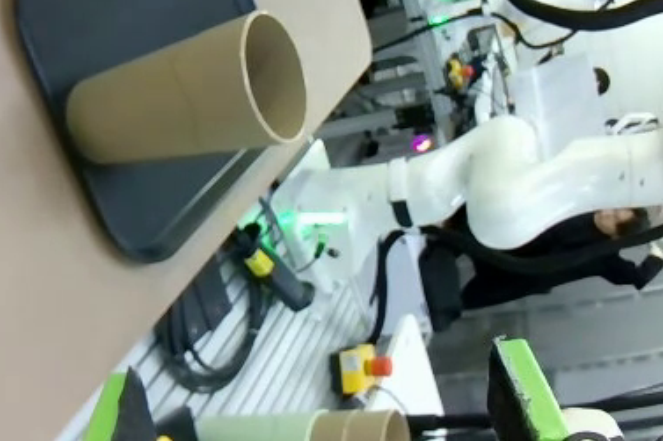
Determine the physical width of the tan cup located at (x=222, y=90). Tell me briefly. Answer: The width across the tan cup located at (x=222, y=90) works out to 7.0 centimeters.
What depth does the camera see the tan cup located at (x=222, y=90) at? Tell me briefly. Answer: The depth of the tan cup located at (x=222, y=90) is 35.8 centimeters.
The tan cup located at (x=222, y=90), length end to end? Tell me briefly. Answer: The longest side of the tan cup located at (x=222, y=90) is approximately 16.4 centimeters.
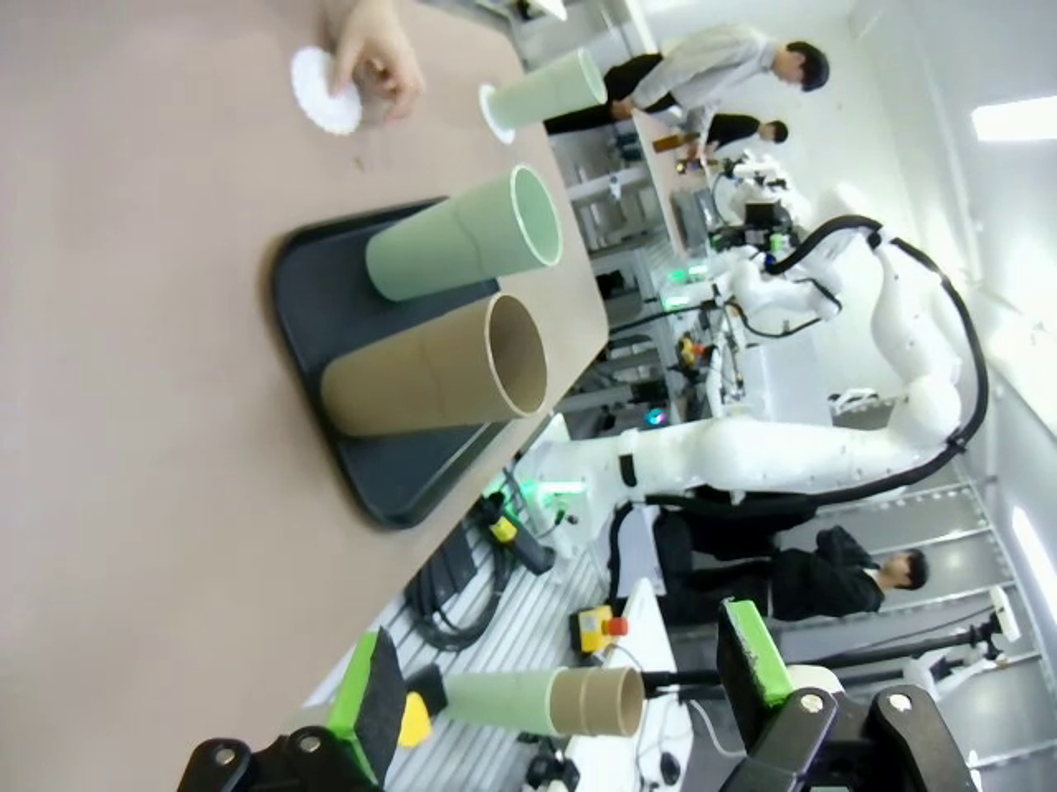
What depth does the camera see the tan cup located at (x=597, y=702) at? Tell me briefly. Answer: The depth of the tan cup located at (x=597, y=702) is 64.6 centimeters.
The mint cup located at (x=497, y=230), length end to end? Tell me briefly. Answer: The longest side of the mint cup located at (x=497, y=230) is approximately 16.5 centimeters.
